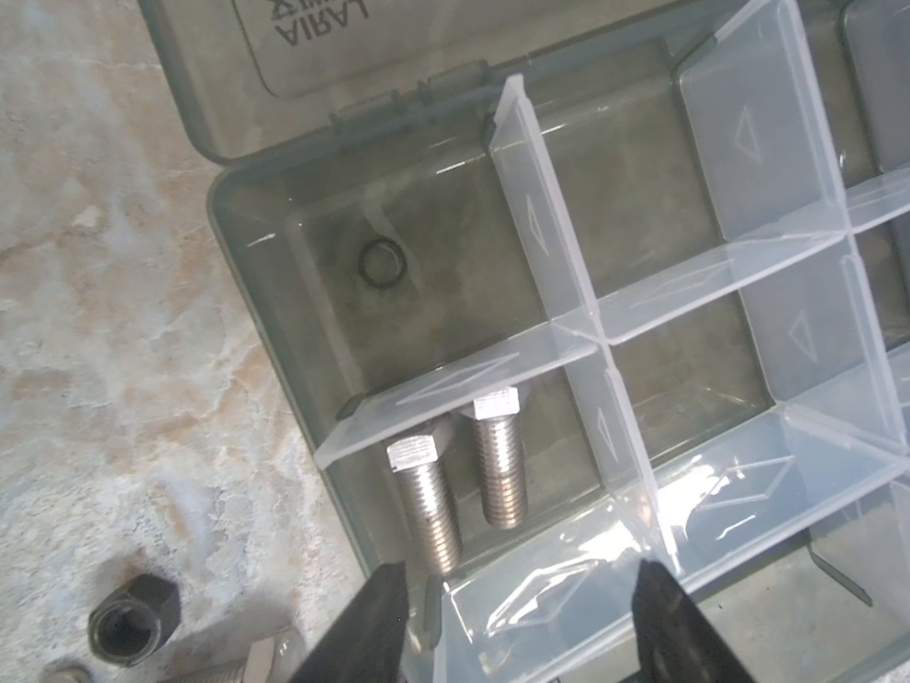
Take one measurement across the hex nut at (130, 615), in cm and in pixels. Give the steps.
Real span ≈ 2.1 cm
Edges: (114, 591), (155, 650)
Span in pixels = √((155 - 114)² + (650 - 591)²) = 72 px
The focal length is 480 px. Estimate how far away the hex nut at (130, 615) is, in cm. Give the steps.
Depth = focal length × real span / span in pixels = 480 × 2.1 / 72 = 14.0 cm
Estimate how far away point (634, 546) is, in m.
0.144
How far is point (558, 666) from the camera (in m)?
0.120
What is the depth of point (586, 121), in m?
0.169
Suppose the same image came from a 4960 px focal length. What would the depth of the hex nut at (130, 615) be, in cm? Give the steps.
Depth = focal length × real span / span in pixels = 4960 × 2.1 / 72 = 144.7 cm
